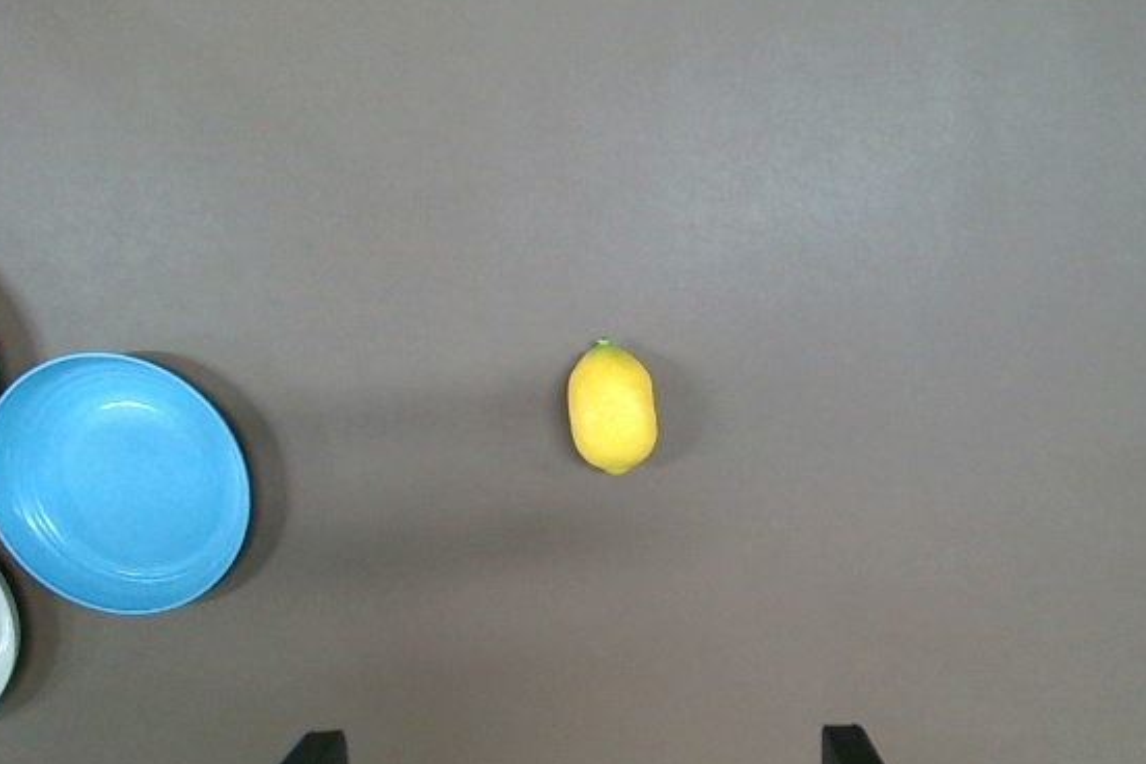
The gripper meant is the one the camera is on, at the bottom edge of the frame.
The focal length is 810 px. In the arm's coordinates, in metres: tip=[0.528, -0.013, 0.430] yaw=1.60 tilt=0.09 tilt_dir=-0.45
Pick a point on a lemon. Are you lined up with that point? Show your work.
Lemon: pixel (609, 391)
Where the gripper would land: (642, 420)
Gap right in the picture ≈ -0.021 m
Gap up in the picture ≈ 0.020 m
Picture right, in the arm's axes = (cos(yaw), sin(yaw)) = (cos(1.60), sin(1.60)) = (-0.029, 1.000)
Picture up, in the arm's axes = (-sin(yaw), cos(yaw)) = (-1.000, -0.029)
Move = gap right * picture right + gap up * picture up = -0.021 * (-0.029, 1.000) + 0.020 * (-1.000, -0.029) = (-0.019, -0.022) m
Goal = tip + move = (0.528, -0.013) + (-0.019, -0.022) = (0.509, -0.035) m
Length of the move = sqrt((-0.019)^2 + (-0.022)^2) = 0.029 m
Lined up (within 0.02 m)? 0.029 >= 0.02, so no
